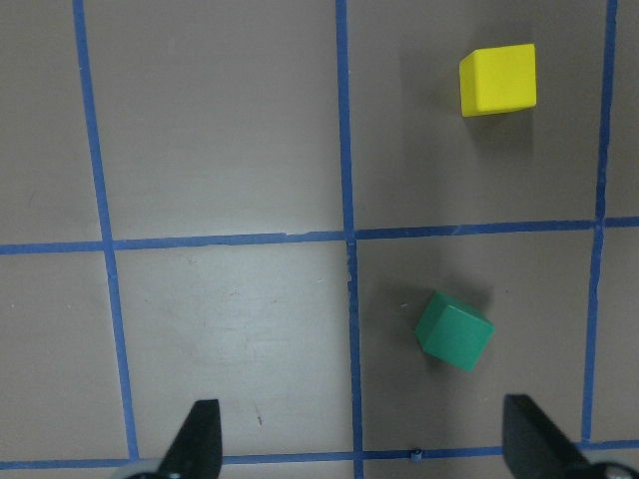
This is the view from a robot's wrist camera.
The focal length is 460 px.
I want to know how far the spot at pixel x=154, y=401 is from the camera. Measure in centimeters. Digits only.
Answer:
48.7
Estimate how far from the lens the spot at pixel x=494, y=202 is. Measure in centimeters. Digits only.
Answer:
44.6
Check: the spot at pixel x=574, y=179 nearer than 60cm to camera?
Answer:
Yes.
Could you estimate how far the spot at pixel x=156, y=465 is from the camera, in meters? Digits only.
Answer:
0.499
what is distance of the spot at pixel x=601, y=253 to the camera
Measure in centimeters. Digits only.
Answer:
45.4
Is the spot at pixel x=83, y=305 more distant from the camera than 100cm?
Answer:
No.
